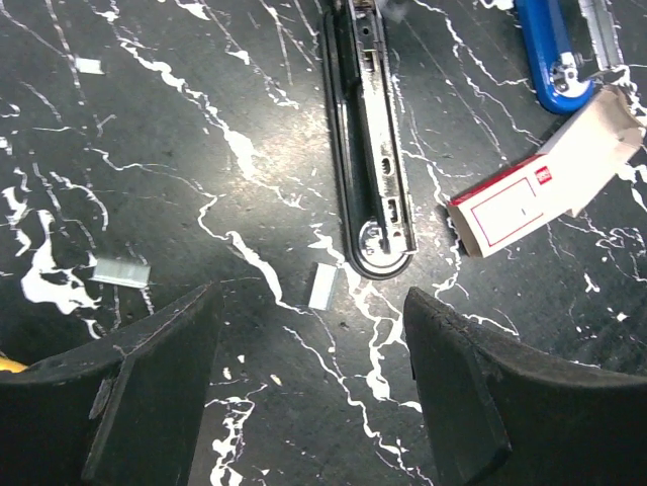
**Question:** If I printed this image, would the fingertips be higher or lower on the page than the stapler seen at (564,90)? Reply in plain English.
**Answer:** The fingertips are lower in the image.

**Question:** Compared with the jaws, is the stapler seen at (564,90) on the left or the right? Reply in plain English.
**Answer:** The stapler seen at (564,90) is positioned to the gripper's right.

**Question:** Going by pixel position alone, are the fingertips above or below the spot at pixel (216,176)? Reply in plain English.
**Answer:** In the shot, the fingertips are below the spot at pixel (216,176).

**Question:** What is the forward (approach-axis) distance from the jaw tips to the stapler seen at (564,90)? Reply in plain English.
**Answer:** The along-axis distance from the fingertips to the stapler seen at (564,90) works out to 15.3 cm.

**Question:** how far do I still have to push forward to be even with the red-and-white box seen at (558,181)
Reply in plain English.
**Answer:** The gripper's remaining advance to be level with the red-and-white box seen at (558,181) is 10.5 cm.

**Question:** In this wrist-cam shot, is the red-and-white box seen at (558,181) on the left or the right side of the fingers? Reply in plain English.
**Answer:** To reach the red-and-white box seen at (558,181), the hand has to go right.

